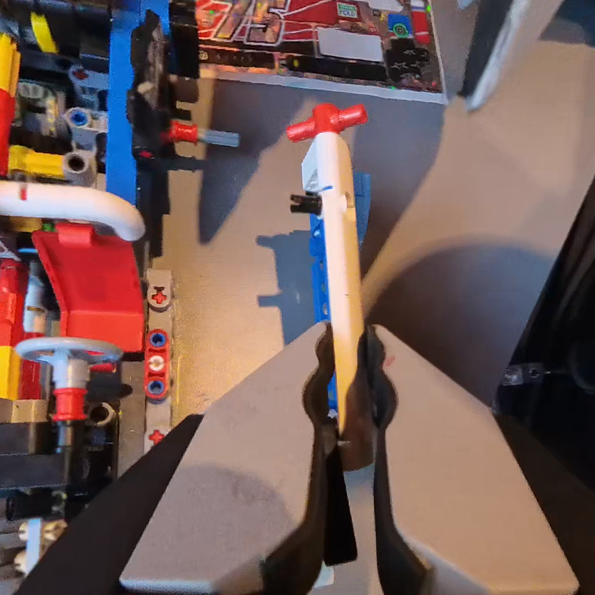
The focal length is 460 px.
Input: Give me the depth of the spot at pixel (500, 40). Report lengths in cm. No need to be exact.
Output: Around 10 cm.
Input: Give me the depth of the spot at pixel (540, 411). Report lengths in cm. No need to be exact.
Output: Around 26 cm.
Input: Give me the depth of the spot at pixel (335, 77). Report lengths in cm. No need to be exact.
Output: Around 23 cm.
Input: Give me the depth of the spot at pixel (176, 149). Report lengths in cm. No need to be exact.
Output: Around 21 cm.
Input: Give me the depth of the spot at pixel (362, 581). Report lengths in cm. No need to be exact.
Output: Around 16 cm.
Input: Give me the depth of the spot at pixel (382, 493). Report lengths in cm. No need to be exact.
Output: Around 7 cm.
